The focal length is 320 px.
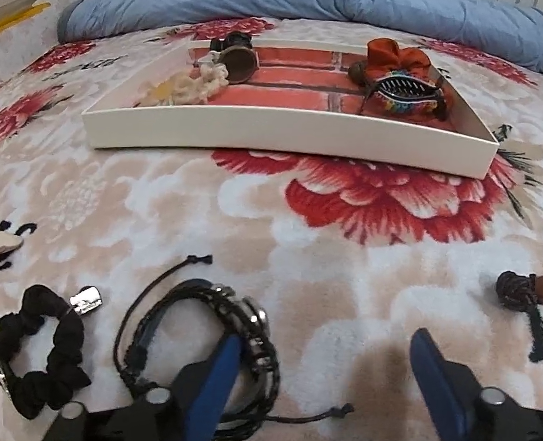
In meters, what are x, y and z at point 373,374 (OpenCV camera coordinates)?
(0.040, 0.062, 0.112)

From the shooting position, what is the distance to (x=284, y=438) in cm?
9.6

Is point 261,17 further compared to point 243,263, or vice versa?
point 261,17

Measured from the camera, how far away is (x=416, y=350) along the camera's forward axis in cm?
9.9

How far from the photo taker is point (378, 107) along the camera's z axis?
11.02 inches

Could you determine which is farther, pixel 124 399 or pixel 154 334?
pixel 154 334

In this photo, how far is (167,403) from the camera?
6.9 centimetres

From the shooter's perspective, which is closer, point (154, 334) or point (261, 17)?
point (154, 334)

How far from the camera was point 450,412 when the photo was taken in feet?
0.202

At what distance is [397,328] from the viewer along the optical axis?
0.128m

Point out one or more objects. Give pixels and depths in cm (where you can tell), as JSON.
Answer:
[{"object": "brown bead pendant", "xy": [541, 291], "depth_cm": 12.9}, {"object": "white tray", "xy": [292, 138], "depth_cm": 21.5}, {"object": "black scrunchie", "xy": [37, 355]}, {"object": "black braided bracelet", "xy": [215, 334]}]

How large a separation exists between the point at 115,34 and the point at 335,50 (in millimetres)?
819

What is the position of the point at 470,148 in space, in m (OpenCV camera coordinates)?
(0.138, -0.055, 0.190)

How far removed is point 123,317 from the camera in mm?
138

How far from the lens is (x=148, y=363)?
0.391 ft

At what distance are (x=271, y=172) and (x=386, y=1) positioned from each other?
27.61 inches

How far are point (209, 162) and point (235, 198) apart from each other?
0.047m

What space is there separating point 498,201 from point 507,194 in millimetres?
18
